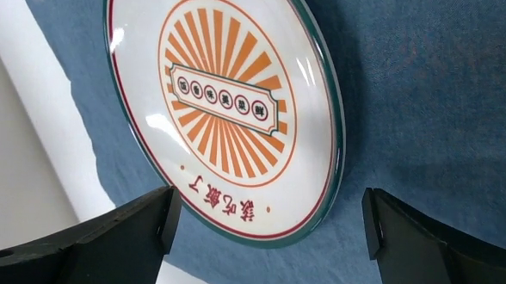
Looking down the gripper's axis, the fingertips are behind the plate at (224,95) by 8 cm.
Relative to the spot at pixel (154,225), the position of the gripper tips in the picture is higher.
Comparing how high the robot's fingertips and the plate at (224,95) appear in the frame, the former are lower.
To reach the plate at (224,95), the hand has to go left.
